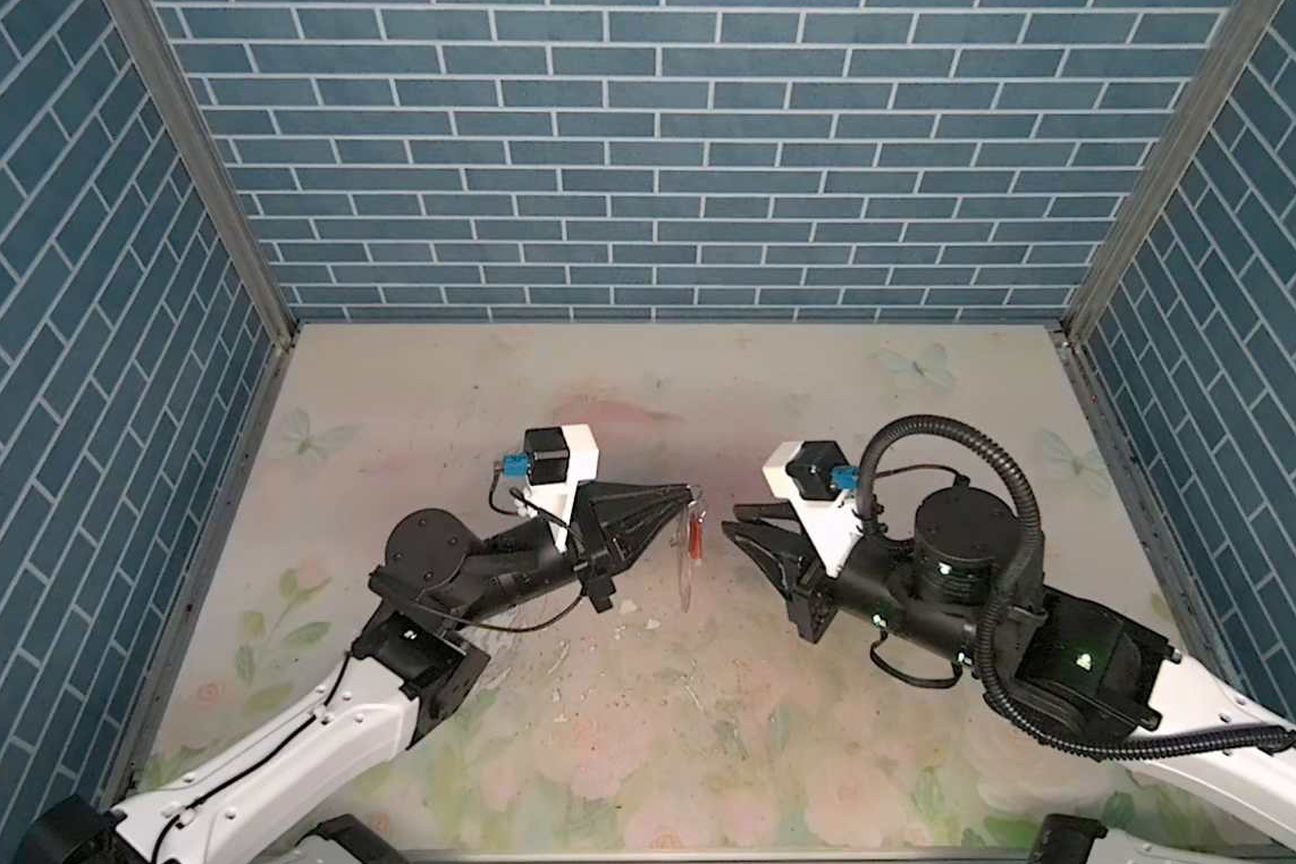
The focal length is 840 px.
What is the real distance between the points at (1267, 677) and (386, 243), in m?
1.184
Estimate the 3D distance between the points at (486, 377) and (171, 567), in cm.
44.9
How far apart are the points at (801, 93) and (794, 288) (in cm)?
31.3
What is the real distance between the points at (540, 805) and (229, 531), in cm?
50.9
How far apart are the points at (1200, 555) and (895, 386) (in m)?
0.414
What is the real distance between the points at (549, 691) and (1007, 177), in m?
0.848
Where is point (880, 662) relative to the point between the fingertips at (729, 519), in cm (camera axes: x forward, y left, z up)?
-7.7, -9.7, -8.8
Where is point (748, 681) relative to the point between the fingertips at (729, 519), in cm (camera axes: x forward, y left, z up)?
24.1, -4.3, -20.9
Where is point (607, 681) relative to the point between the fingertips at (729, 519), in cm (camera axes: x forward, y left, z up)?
24.2, 10.7, -20.9
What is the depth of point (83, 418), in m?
0.834
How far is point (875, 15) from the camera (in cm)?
91.8
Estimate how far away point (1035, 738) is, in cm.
47.8
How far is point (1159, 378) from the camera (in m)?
1.087
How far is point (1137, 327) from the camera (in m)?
1.135
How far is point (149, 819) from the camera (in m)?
0.440
